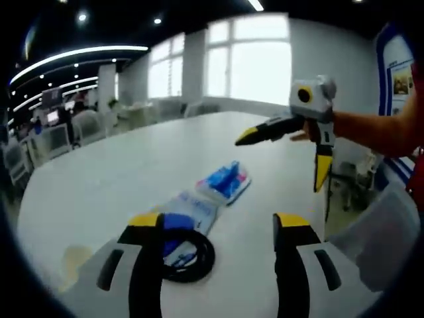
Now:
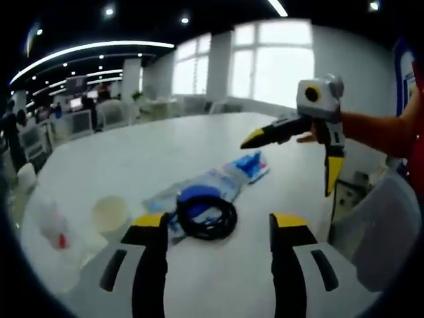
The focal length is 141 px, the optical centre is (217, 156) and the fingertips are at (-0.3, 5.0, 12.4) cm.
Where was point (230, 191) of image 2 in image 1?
[205, 219]
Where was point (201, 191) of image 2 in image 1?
[173, 222]
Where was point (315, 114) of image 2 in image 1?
[307, 114]
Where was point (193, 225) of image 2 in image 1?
[165, 268]
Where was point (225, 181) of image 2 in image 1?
[199, 206]
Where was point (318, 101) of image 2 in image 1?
[310, 102]
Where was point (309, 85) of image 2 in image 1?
[301, 86]
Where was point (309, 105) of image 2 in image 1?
[302, 105]
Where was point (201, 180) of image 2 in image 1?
[174, 206]
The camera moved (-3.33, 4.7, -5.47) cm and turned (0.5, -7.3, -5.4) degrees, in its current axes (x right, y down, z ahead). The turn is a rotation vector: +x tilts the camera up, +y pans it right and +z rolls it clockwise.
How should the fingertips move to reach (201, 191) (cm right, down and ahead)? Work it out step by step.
Match in image 1: (173, 222)
Lens distortion: too large to triangulate
Depth ≈ 31.1 cm
Right of the camera ≈ -3.6 cm
Down from the camera ≈ 8.1 cm
Offset = (right, down, depth) − fingertips = (-3.6, 8.1, 31.1) − (-0.3, 5.0, 12.4) = (-3.3, 3.1, 18.7) cm
Would the fingertips close on that exact spot? no
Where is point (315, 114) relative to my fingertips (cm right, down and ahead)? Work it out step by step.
Match in image 1: (307, 114)
Lens distortion: too large to triangulate
Depth ≈ 18.5 cm
Right of the camera ≈ 16.2 cm
Down from the camera ≈ -6.9 cm
Offset = (right, down, depth) − fingertips = (16.2, -6.9, 18.5) − (-0.3, 5.0, 12.4) = (16.5, -11.9, 6.1) cm
Would the fingertips close on that exact spot? no
